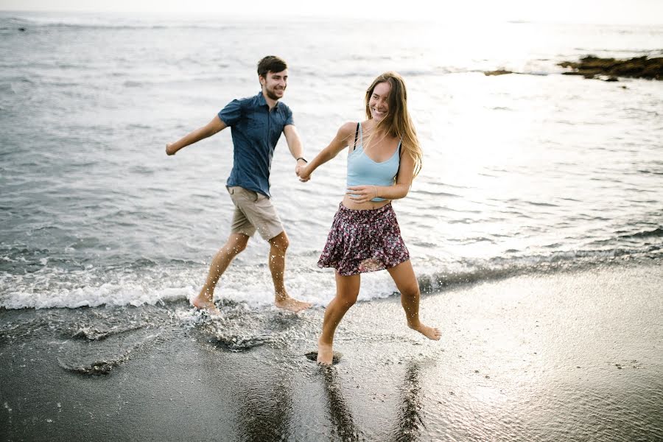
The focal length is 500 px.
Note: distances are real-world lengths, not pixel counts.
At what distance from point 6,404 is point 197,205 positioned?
4978 mm

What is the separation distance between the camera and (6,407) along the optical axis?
11.0 ft

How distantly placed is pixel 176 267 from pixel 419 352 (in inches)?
129

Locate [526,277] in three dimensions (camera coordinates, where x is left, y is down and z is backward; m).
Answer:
(-2.16, 0.63, -5.58)

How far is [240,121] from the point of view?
175 inches

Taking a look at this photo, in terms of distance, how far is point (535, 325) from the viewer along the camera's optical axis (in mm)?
4516

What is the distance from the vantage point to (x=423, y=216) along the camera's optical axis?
25.2 feet

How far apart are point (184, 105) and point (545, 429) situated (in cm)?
1631

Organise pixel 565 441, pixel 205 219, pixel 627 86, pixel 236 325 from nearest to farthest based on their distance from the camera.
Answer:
pixel 565 441 < pixel 236 325 < pixel 205 219 < pixel 627 86

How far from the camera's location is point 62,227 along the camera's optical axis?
7.00 meters

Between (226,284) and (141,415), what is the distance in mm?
2224

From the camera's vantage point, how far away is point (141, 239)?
6781 millimetres

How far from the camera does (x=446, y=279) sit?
5520 millimetres

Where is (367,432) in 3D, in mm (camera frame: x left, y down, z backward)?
(-230, 1337, -3174)

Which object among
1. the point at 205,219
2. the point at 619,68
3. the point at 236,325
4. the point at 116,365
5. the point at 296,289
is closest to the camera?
the point at 116,365

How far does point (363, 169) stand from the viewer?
3.49 m

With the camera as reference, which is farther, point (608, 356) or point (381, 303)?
point (381, 303)

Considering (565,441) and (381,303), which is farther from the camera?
(381,303)

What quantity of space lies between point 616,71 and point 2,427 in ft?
110

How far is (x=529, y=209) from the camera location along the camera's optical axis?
308 inches

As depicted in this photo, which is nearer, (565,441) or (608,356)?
(565,441)

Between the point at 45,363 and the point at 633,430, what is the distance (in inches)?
164

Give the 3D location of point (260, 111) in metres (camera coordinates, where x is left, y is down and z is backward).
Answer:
(0.63, -0.97, -4.45)
